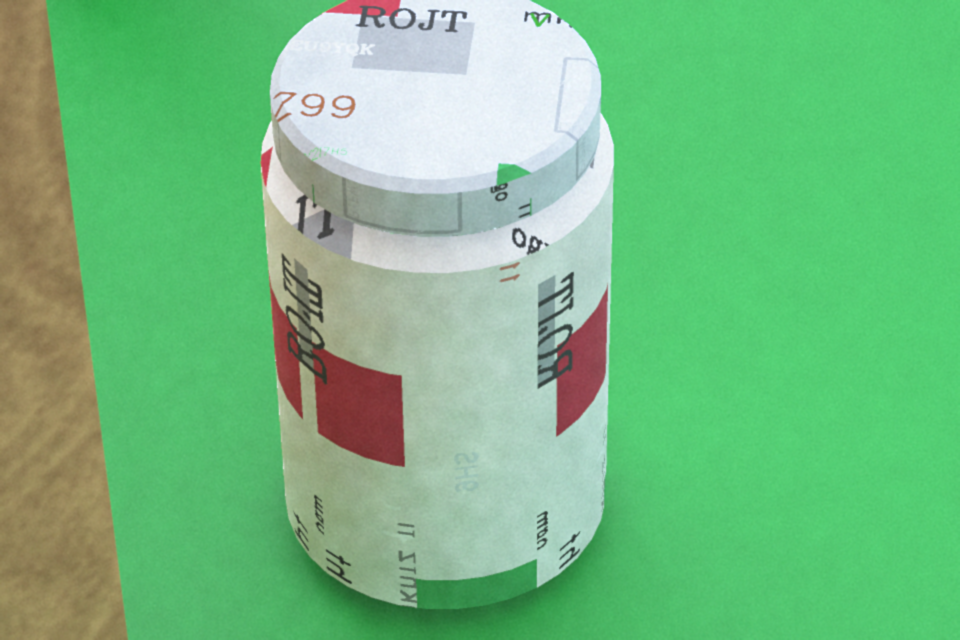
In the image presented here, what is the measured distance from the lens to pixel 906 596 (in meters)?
0.71

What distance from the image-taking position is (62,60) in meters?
0.84

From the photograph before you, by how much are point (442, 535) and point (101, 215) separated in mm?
163

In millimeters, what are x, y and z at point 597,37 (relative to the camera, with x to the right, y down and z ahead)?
(31, -74, 850)

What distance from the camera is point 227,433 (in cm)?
74.5

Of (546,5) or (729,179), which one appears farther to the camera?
(546,5)

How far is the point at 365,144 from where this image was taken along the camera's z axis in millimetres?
627

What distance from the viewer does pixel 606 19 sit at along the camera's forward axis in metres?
0.86

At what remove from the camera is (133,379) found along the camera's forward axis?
0.76 metres

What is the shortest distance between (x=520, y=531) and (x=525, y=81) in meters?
0.10

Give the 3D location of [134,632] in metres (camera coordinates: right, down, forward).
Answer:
(-0.075, 0.068, 0.702)

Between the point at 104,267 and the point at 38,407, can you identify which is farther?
the point at 104,267

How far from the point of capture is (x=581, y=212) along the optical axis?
2.102 feet

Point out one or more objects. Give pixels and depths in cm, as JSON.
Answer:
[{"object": "jar", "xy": [440, 295], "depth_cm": 63.4}]

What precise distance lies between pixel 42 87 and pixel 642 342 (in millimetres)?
330

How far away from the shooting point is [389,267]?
631mm

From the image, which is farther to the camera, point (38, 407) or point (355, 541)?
point (355, 541)
